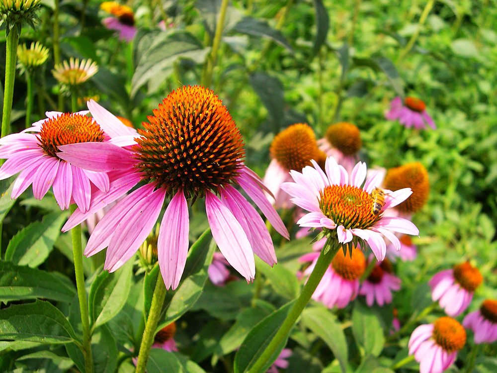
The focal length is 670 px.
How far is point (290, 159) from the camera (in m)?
0.394
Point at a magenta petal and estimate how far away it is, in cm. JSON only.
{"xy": [174, 240], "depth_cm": 23.8}
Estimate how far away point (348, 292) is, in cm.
39.4
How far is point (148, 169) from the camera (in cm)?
25.3
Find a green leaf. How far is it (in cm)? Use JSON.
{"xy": [109, 294], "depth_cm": 27.9}
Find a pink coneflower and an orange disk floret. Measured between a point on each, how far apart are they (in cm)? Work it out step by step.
Pink coneflower: pixel (181, 175), depth ≈ 25.2 cm
Orange disk floret: pixel (190, 143), depth ≈ 25.4 cm
Gap across the image ≈ 1.3 cm
Depth gap = 25.4 − 25.2 = 0.2 cm
Distance = √(gap across the image² + depth gap²) = √(1.3² + 0.2²) = 1.3 cm
